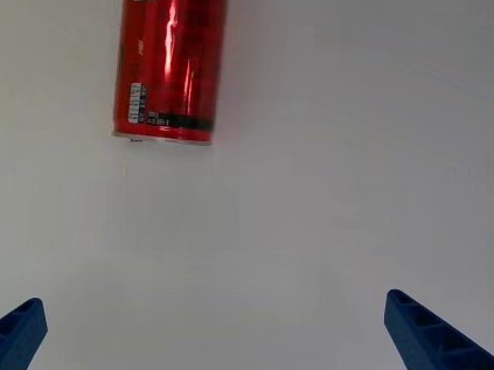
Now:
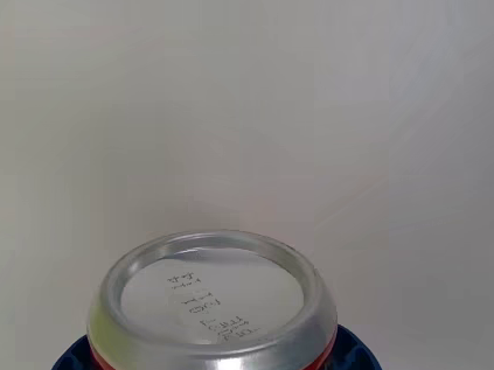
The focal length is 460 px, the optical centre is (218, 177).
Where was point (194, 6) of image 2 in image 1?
out of view
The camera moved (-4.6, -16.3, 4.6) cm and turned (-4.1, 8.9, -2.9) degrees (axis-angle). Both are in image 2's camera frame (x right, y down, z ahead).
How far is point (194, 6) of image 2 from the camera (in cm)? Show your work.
Match in image 1: out of view, so can't triangulate
Estimated depth ≈ 18.5 cm
